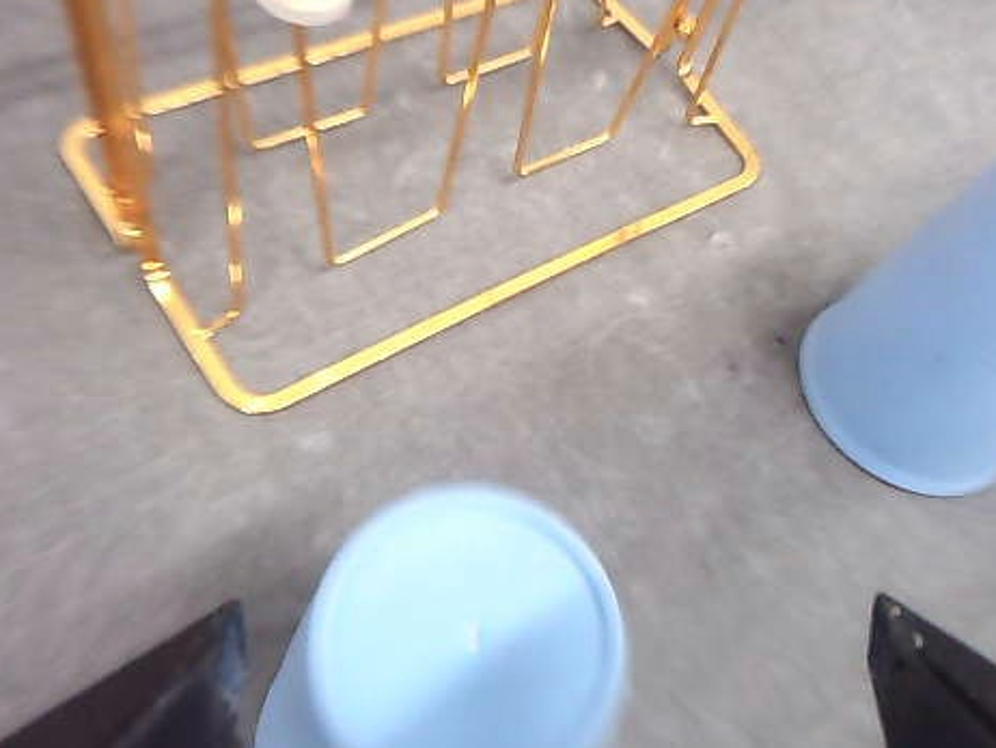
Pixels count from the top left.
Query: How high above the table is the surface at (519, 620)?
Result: Its height is 11 cm.
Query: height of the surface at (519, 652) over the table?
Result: Its height is 11 cm.
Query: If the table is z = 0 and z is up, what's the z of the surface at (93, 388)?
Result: It's 0 cm up.
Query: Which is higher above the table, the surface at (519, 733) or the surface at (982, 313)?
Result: The surface at (519, 733) is higher.
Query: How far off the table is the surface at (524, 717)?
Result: Its height is 11 cm.
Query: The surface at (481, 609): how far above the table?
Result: It's 11 cm up.
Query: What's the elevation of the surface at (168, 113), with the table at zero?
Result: It's 0 cm up.
